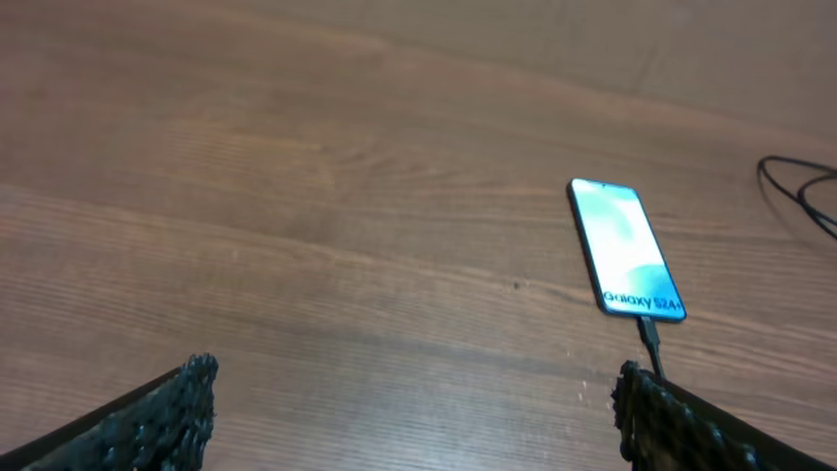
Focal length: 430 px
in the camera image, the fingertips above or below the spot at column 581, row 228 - below
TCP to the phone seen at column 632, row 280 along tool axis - 24.1 centimeters
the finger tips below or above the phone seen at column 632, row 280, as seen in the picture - below
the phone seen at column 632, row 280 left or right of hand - right
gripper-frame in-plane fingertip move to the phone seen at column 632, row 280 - right 18.4 centimeters; down 12.3 centimeters
